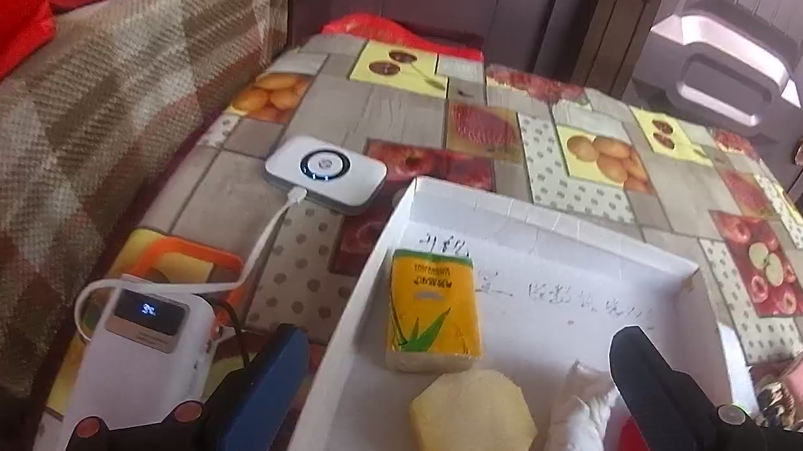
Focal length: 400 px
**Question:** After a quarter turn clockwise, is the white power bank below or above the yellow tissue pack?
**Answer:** above

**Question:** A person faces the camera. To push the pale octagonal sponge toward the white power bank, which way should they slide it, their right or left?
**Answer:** right

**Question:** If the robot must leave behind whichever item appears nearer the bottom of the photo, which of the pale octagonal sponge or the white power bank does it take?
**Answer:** the white power bank

